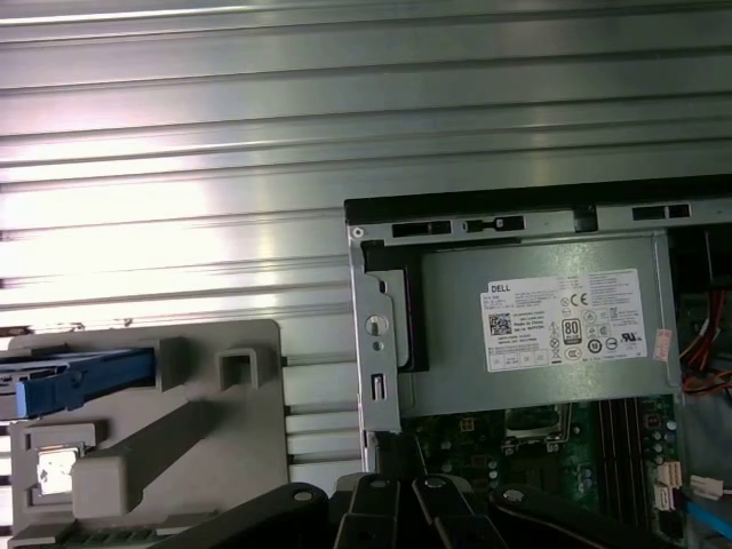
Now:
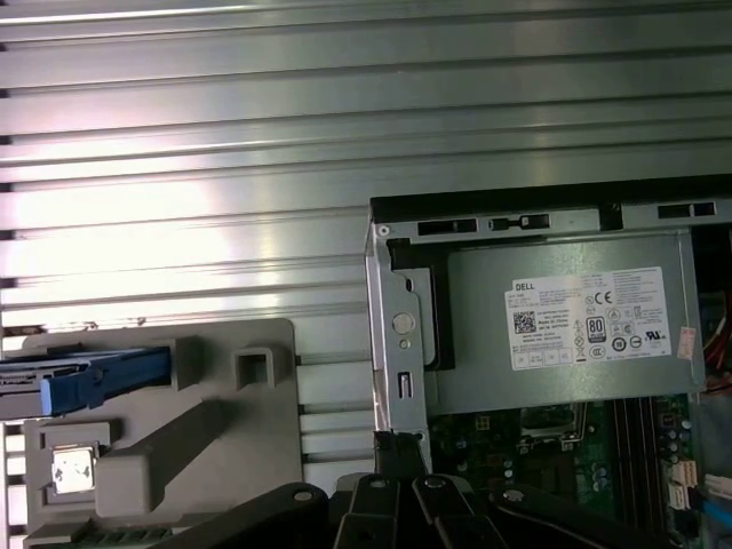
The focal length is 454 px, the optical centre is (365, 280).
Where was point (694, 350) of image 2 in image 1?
[670, 352]
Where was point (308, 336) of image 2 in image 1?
[294, 337]
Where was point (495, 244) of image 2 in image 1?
[471, 245]
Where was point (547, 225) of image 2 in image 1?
[522, 227]
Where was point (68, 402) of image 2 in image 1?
[44, 404]
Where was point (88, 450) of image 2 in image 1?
[73, 450]
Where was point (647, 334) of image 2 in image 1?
[623, 336]
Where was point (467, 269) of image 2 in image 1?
[442, 271]
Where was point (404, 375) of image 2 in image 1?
[377, 377]
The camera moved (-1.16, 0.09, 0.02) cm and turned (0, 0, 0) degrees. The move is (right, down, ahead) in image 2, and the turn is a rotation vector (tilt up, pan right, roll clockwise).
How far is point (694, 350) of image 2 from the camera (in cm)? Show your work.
Same point in image 1: (670, 352)
Lens distortion: small
Corrected for the turn = (670, 352) rotated by (0, 0, 0) degrees = (670, 352)
Parallax in x = 670 − 694 = -24 px
Pixels from centre = 670 − 365 = 305 px
Depth = (focal length × move right − pixels from centre × move ahead) ÷ parallax = (454 × (-1.16) − 305 × 0.02) ÷ (-24) = (-526.64 − 6.1) ÷ (-24) = -532.74 ÷ (-24) = 22.2 cm
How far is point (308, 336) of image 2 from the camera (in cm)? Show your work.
Same point in image 1: (294, 337)
Lens distortion: small
Corrected for the turn = (294, 337) rotated by (0, 0, 0) degrees = (294, 337)
Parallax in x = 294 − 308 = -14 px
Pixels from centre = 294 − 365 = -71 px
Depth = (focal length × move right − pixels from centre × move ahead) ÷ parallax = (454 × (-1.16) − (-71) × 0.02) ÷ (-14) = (-526.64 − (-1.42)) ÷ (-14) = -525.22 ÷ (-14) = 37.5 cm
